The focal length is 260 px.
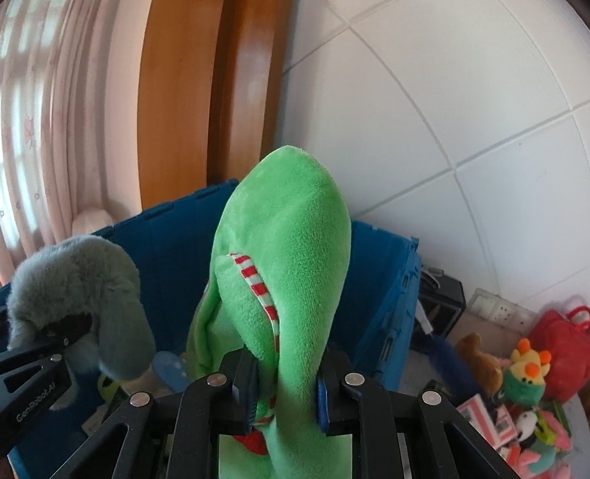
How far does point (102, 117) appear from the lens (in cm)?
88.0

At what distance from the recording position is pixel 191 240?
17.70 inches

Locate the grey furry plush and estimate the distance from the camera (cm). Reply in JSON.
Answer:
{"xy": [78, 271], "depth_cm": 12.5}

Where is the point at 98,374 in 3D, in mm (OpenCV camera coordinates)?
(-330, 220, 288)

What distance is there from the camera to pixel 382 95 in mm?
484

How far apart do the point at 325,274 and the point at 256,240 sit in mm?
36

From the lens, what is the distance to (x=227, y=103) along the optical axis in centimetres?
52.1

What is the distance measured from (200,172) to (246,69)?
0.269m

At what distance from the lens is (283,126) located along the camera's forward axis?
0.603 metres

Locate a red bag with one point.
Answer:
[567, 349]

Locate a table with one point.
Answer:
(579,411)

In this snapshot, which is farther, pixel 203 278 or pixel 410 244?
pixel 203 278

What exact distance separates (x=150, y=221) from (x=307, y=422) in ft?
1.244

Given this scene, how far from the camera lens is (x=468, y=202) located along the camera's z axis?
0.490 m

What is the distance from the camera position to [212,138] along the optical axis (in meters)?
0.543

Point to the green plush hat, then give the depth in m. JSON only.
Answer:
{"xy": [289, 246], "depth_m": 0.096}

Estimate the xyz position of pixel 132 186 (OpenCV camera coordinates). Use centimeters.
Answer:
(-73.4, -25.9, 98.2)

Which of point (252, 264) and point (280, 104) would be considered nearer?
point (252, 264)

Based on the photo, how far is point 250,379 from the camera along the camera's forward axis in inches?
3.02

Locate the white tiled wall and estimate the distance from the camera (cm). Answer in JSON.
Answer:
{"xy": [455, 105], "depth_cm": 42.3}

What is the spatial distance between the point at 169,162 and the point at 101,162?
76.5 cm

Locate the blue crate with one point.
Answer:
(388, 287)

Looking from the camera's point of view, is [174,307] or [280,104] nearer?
[174,307]
